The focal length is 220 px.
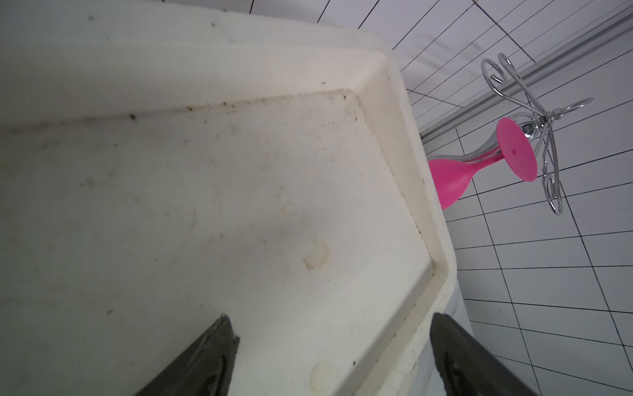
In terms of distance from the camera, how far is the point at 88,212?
0.08m

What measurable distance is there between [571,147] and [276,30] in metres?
0.63

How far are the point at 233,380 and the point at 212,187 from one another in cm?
8.2

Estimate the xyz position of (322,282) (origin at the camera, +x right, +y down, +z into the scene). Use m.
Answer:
(-0.002, 0.047, 0.131)

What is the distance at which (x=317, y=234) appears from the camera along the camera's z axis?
136 mm

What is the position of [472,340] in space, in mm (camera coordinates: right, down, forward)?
(50, 45, 76)

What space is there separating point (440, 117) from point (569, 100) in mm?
241

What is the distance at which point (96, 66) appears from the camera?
0.241 feet

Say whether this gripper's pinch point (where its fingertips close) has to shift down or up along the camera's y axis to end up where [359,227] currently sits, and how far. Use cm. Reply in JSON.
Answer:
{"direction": "up", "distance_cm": 3.1}

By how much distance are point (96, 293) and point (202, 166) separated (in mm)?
59

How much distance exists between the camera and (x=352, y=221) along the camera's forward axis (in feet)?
0.51

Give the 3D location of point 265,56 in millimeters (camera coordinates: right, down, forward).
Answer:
(-30, -65, 109)

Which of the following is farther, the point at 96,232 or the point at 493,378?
the point at 96,232

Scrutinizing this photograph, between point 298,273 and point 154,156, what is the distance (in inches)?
3.40

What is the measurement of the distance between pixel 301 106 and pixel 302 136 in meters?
0.02

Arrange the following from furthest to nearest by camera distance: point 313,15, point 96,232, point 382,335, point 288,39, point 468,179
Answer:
point 468,179 > point 313,15 > point 382,335 > point 288,39 > point 96,232

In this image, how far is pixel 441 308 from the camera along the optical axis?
0.17m

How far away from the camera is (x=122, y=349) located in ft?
0.26

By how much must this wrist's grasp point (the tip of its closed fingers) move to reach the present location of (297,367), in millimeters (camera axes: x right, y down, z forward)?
(-15, 30, 18)

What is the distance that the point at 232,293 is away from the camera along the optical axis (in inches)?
4.07

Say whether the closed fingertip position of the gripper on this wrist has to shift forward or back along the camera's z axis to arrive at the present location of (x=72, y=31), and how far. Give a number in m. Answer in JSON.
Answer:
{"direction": "back", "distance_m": 0.030}

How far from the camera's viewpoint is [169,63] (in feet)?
0.28

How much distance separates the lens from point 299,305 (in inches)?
4.74

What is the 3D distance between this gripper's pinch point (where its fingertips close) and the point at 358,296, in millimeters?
54

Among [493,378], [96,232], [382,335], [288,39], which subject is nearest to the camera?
[493,378]

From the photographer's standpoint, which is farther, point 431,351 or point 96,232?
point 431,351

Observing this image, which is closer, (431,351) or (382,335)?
(382,335)
